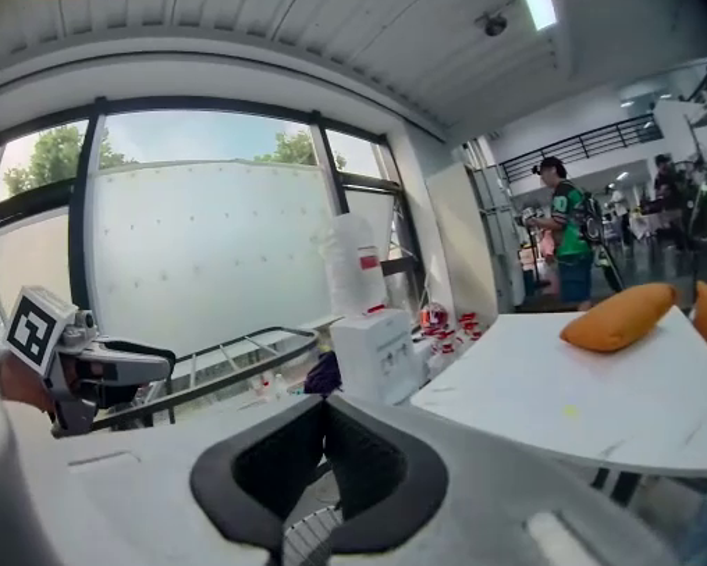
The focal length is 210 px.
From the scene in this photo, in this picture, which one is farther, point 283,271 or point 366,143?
point 366,143

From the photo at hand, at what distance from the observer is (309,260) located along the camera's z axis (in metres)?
1.457

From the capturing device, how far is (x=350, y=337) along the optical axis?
0.958 metres

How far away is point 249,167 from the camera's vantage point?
122.2 centimetres

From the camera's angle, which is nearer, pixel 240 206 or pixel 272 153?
pixel 240 206

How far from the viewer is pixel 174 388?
817 millimetres

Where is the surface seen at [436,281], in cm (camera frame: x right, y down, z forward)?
(85.9, -1.8, 214.4)

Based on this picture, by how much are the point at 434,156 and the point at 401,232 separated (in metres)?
1.155

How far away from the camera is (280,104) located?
4.466 feet

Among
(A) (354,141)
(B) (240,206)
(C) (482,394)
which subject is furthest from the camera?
(A) (354,141)

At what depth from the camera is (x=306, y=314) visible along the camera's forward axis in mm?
1398

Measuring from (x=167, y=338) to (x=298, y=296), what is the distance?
2.709 feet

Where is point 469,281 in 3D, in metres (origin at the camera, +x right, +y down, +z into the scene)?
(1.092, -0.019, 1.887)

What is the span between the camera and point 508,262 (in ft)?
7.038

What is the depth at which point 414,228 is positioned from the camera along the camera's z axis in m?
2.239

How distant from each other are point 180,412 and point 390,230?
7.445ft

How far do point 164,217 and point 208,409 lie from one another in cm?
113.3

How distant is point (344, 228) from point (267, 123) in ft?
4.128

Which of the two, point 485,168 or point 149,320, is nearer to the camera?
point 149,320

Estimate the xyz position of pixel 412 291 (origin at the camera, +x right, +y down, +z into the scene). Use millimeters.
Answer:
(647, 89, 2287)

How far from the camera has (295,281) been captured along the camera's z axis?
1.368 meters

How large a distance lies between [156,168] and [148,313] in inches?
33.22

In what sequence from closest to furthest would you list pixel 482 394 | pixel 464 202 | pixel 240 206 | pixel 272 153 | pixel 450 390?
pixel 482 394
pixel 450 390
pixel 240 206
pixel 272 153
pixel 464 202
